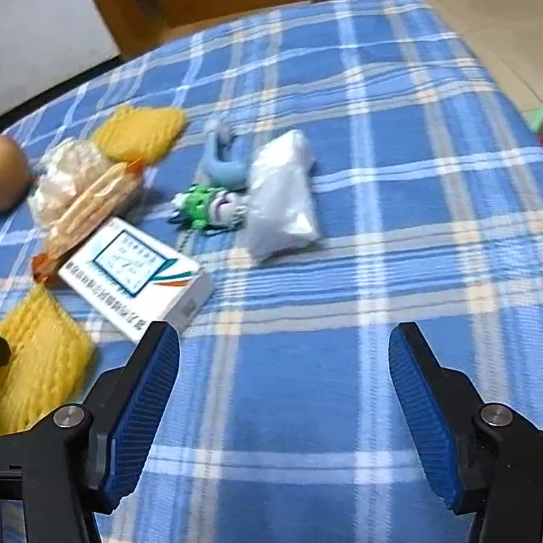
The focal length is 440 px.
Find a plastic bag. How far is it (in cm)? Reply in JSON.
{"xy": [279, 195], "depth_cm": 21.1}
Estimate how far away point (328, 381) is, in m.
0.167
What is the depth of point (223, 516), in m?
0.138
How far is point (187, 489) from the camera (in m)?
0.149
